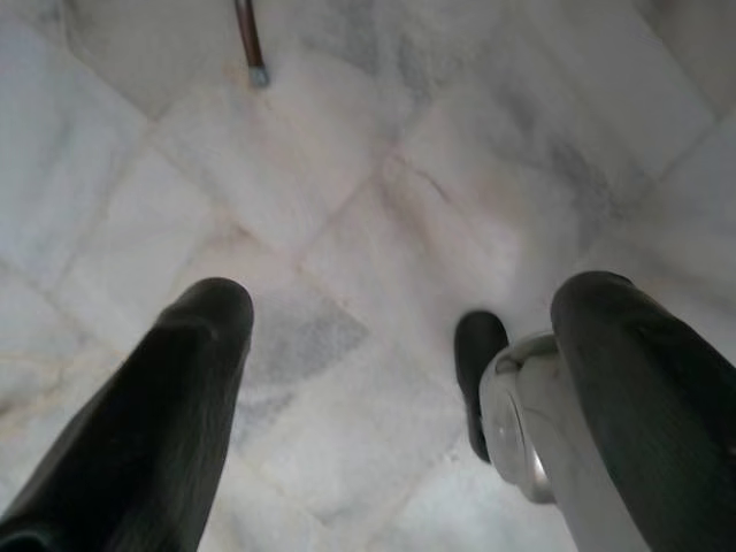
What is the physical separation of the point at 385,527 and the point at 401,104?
1.756 feet

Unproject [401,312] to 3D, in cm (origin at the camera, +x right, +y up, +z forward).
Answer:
(3.6, -4.6, 59.1)

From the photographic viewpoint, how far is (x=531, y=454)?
0.223 meters

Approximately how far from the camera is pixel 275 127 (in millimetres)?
595

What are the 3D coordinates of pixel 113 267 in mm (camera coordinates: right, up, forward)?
(-342, 10, 613)

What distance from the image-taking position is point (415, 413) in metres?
0.589

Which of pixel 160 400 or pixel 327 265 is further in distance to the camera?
pixel 327 265

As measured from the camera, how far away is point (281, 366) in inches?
23.66

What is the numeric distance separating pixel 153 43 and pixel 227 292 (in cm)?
64.6

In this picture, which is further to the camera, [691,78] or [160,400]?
[691,78]

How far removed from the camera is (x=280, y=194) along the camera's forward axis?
0.598 m

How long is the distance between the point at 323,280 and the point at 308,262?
29mm

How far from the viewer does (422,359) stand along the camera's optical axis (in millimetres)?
589

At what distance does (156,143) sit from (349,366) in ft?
1.250

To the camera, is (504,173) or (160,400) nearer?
(160,400)

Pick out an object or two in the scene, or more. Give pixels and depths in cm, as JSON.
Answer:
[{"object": "marble floor", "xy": [381, 173], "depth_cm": 58.9}]

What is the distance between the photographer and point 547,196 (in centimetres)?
57.5

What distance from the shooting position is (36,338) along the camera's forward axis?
24.30 inches
